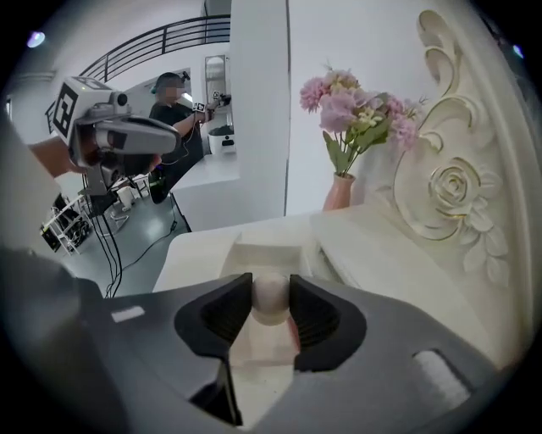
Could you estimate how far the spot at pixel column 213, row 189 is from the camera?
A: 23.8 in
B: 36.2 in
A
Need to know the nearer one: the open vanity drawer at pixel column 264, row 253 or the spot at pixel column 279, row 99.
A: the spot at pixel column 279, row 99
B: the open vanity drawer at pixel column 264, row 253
B
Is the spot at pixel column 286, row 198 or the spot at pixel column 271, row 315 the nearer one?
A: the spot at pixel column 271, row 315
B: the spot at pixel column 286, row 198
A
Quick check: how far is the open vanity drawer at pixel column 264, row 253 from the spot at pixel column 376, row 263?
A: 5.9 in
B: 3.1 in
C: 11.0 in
A
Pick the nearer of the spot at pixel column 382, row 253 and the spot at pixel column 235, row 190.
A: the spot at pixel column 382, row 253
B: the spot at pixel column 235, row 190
A
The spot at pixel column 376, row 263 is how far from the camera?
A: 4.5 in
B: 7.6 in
A
